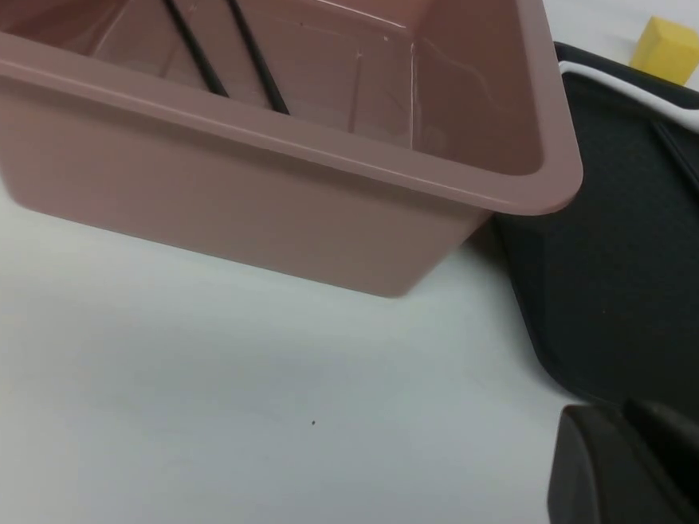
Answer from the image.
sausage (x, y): Not in the image
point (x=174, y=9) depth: 39.8 cm
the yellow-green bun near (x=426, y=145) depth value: Not in view
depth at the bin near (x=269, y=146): 20.5 cm
